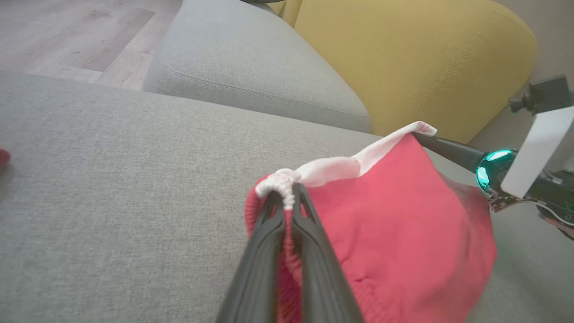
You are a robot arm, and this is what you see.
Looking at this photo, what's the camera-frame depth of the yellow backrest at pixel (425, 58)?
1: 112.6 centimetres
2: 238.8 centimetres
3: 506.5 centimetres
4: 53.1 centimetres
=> 4
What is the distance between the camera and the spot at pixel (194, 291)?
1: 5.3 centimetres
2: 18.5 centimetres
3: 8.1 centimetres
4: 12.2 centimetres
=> 4
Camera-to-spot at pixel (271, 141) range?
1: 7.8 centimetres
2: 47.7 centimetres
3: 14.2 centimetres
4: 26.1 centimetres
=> 4
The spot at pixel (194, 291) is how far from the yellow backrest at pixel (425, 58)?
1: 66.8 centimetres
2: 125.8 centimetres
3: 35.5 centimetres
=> 1
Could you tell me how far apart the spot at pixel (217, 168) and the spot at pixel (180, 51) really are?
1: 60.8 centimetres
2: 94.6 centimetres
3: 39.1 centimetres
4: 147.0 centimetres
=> 3
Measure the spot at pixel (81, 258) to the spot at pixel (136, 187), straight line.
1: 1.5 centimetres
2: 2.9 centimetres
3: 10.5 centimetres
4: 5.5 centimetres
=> 4
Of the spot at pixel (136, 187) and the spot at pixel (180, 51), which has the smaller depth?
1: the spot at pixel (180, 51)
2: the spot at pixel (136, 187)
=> 2
